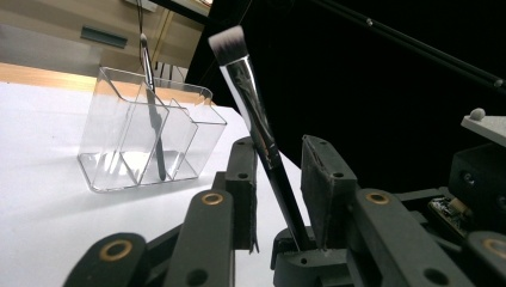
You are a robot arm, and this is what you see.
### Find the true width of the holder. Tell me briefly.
Roughly 12.9 cm.

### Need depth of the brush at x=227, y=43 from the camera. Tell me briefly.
Its depth is about 7.3 cm.

